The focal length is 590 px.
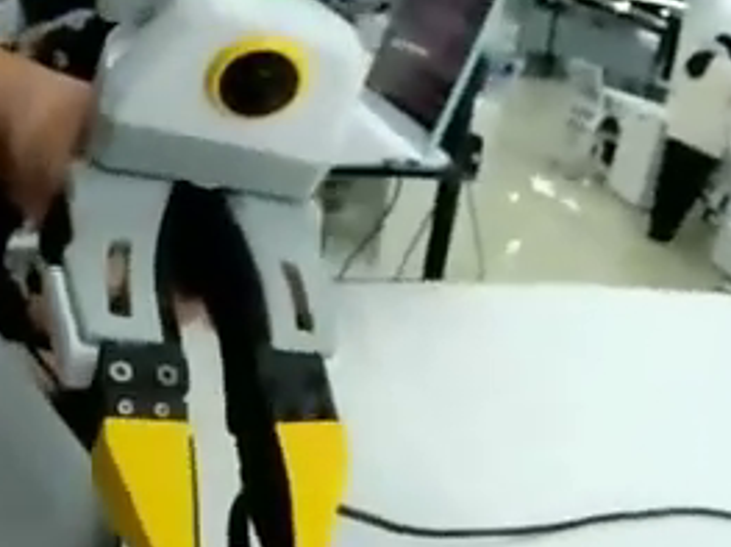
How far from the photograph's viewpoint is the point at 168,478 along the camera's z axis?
0.133 meters

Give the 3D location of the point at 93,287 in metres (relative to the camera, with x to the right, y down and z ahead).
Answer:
(-0.074, 0.002, 0.149)

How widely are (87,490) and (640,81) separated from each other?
5.965 meters

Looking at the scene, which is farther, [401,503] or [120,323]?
[401,503]

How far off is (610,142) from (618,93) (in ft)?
1.351

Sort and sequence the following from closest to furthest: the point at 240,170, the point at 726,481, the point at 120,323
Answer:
the point at 120,323, the point at 240,170, the point at 726,481

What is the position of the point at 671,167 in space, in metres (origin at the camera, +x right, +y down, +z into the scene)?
(1.930, -0.726, 3.314)

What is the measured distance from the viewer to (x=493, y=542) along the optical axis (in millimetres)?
372

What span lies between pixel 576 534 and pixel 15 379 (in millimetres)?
404

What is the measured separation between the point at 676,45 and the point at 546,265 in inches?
143.67

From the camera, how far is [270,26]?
0.145m

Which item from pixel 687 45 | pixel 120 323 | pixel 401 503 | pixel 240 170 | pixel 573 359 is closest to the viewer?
pixel 120 323

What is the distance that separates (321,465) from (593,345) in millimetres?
558

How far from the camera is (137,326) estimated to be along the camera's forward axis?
151 millimetres

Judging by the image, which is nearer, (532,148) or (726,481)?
(726,481)

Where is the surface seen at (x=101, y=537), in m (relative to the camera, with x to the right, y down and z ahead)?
(-0.167, 0.167, 0.321)

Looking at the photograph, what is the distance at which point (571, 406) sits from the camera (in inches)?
20.86

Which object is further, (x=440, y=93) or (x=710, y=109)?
(x=710, y=109)

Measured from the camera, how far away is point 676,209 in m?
3.389

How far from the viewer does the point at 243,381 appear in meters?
0.173

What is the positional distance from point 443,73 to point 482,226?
2.654 metres

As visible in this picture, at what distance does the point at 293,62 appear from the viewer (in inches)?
6.03

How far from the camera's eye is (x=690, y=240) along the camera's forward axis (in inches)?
141.81
